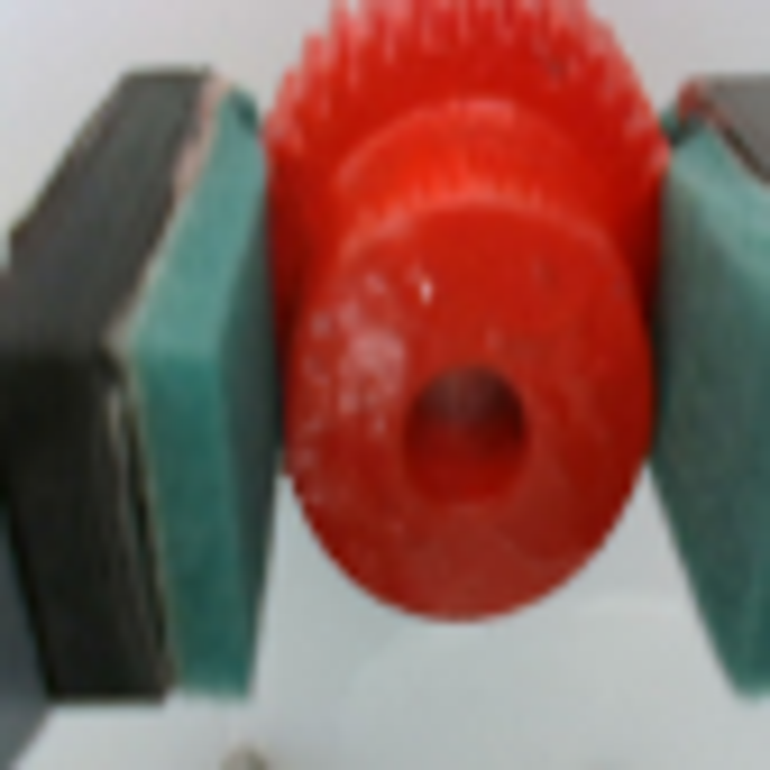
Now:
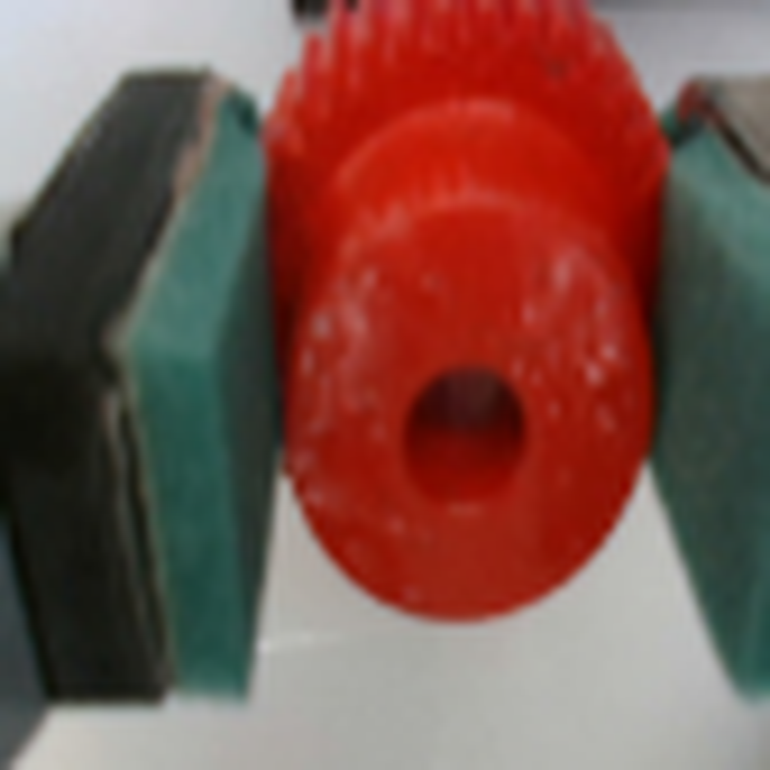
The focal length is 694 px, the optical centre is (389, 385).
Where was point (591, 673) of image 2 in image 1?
out of view
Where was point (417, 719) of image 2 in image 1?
out of view
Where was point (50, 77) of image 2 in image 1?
out of view
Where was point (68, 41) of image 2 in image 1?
out of view
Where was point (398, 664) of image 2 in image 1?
out of view
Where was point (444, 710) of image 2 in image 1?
out of view
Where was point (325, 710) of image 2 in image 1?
out of view
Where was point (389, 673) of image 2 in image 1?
out of view
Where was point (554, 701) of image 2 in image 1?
out of view
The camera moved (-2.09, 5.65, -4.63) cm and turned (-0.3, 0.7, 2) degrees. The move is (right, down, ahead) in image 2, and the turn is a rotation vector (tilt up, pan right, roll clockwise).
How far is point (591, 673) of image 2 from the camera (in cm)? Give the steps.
In image 1: out of view, so can't triangulate
Depth by eye ≈ 36.8 cm
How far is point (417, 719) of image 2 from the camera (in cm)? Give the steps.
In image 1: out of view, so can't triangulate
Depth by eye ≈ 36.8 cm
